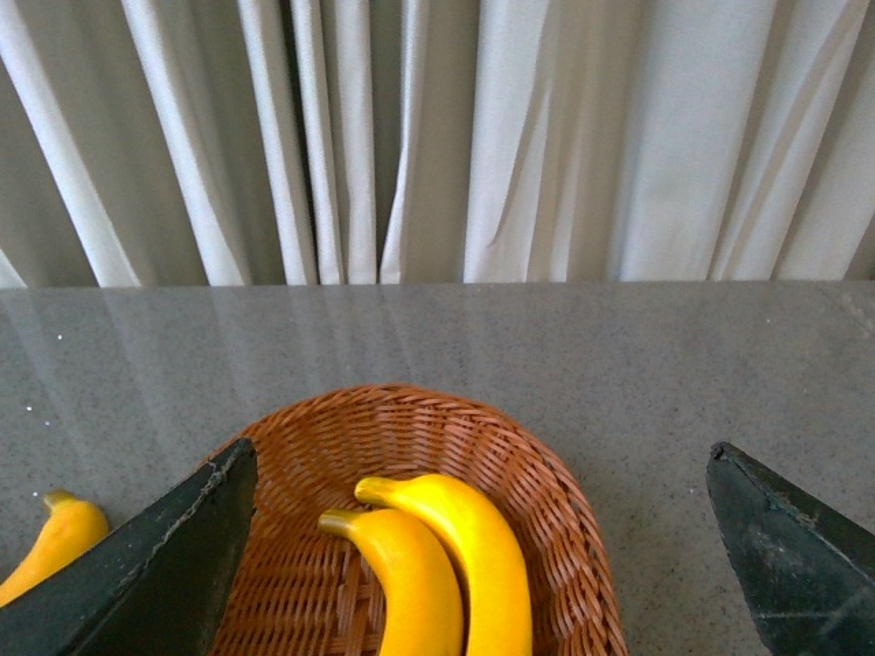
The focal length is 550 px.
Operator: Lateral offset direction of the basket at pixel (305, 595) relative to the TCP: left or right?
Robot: Left.
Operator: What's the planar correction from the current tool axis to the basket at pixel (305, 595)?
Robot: Left: 8.6 centimetres / down: 22.1 centimetres.
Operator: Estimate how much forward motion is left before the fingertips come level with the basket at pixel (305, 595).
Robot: Approximately 12.1 centimetres.
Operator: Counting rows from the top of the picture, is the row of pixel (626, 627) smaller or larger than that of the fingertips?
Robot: Larger.
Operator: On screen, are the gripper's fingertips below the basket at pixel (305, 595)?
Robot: No.
